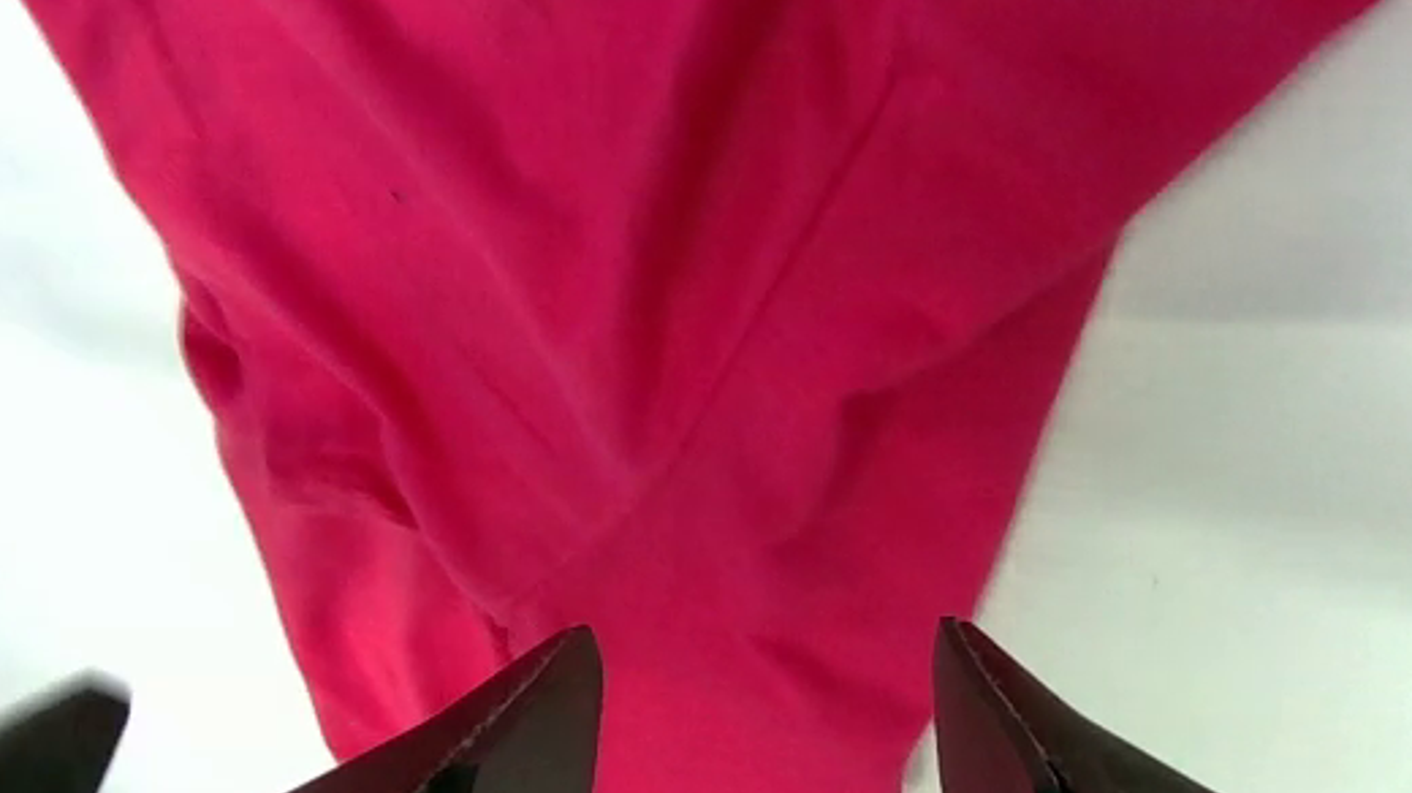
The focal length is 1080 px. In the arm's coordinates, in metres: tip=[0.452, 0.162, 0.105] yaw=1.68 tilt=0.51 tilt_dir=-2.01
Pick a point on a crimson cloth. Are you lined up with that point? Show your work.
Crimson cloth: pixel (639, 213)
Where the gripper would land: (928, 424)
Gap right in the picture ≈ -0.051 m
Gap up in the picture ≈ 0.037 m
Picture right, in the arm's axes = (cos(yaw), sin(yaw)) = (cos(1.68), sin(1.68)) = (-0.109, 0.994)
Picture up, in the arm's axes = (-sin(yaw), cos(yaw)) = (-0.994, -0.109)
Move = gap right * picture right + gap up * picture up = -0.051 * (-0.109, 0.994) + 0.037 * (-0.994, -0.109) = (-0.031, -0.055) m
New position = tip + move = (0.452, 0.162) + (-0.031, -0.055) = (0.421, 0.107) m
Distance to move = sqrt((-0.031)^2 + (-0.055)^2) = 0.063 m
Lined up (within 0.02 m)? 0.063 >= 0.02, so no
